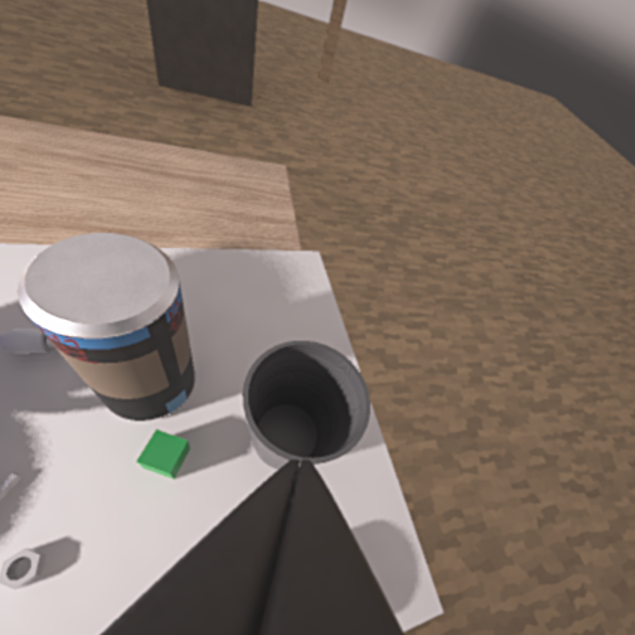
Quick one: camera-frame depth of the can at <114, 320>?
5.4 inches
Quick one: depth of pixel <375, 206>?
66.3 inches
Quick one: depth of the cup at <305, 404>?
9.9 inches
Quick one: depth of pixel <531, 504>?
35.5 inches
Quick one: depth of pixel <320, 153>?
73.7 inches
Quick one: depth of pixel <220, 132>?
67.8 inches
